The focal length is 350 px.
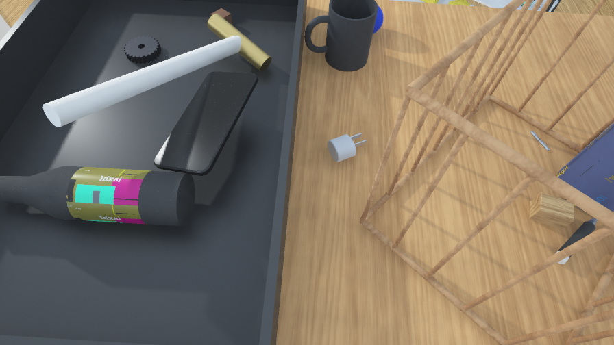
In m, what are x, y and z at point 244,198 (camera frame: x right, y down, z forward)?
(-0.076, 0.032, 0.436)

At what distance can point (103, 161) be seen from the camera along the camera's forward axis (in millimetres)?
459

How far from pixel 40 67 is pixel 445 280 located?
0.637 m

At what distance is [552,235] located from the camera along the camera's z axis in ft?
1.387

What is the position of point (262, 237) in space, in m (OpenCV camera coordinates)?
(-0.052, 0.075, 0.409)

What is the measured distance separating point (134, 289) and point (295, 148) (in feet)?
0.827

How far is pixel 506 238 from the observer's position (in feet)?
1.374

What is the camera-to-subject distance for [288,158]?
0.383 meters

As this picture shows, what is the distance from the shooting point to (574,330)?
358mm

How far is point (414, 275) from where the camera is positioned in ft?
1.286

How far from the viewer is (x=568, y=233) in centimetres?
42.4

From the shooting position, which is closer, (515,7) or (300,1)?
(515,7)

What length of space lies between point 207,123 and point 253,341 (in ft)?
0.809

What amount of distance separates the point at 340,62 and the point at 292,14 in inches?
6.48

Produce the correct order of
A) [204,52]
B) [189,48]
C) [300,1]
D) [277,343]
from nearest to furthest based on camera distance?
[277,343], [204,52], [300,1], [189,48]

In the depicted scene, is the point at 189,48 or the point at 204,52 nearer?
the point at 204,52

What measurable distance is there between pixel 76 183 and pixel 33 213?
0.325 feet

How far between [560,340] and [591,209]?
243 mm

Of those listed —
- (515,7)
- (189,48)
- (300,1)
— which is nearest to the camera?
(515,7)

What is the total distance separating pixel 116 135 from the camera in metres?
0.483

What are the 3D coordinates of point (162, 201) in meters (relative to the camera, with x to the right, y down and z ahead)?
(-0.150, 0.030, 0.369)

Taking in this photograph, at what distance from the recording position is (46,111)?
0.349 m
